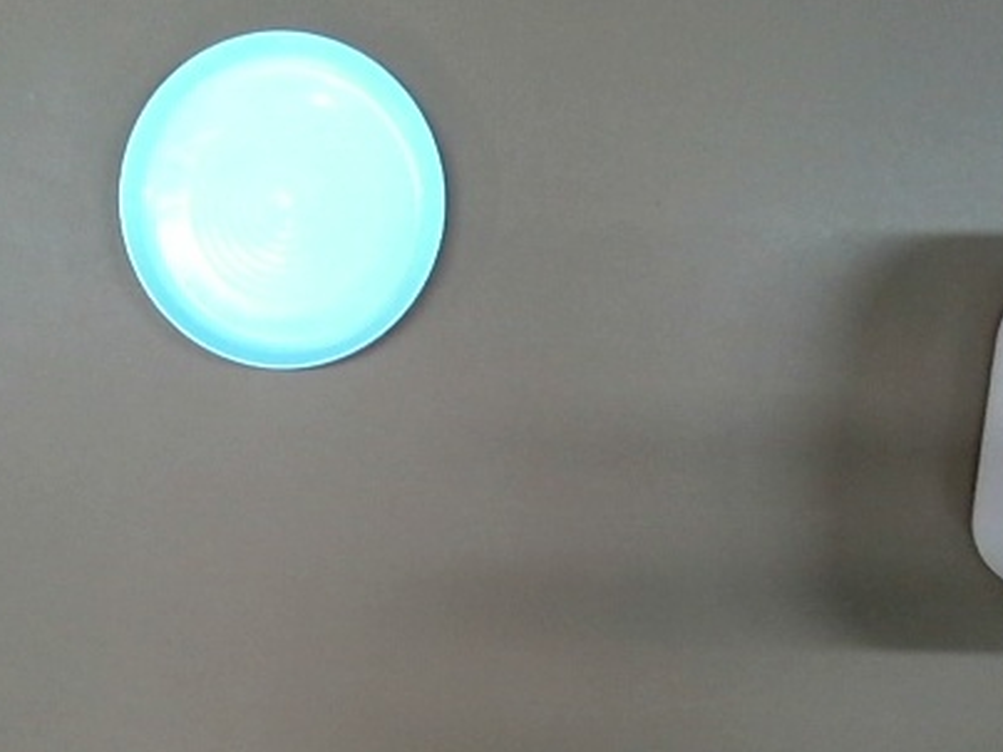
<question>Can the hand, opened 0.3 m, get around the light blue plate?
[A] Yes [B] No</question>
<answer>[A] Yes</answer>
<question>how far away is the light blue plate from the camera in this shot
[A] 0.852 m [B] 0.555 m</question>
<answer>[B] 0.555 m</answer>
